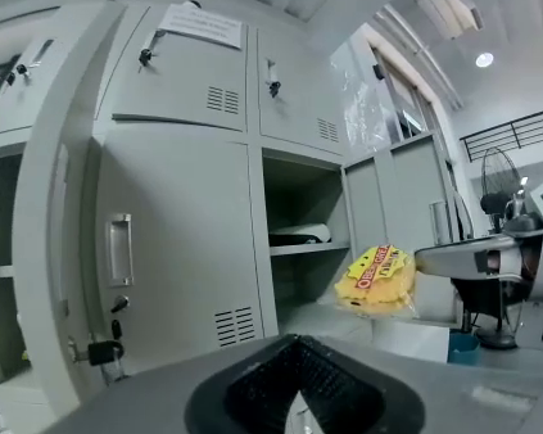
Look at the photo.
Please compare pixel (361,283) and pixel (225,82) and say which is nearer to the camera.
Pixel (361,283)

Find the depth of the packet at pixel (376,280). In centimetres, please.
~16.3 cm

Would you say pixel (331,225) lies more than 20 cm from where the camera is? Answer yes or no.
Yes

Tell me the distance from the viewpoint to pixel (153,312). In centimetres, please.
~25.4 cm

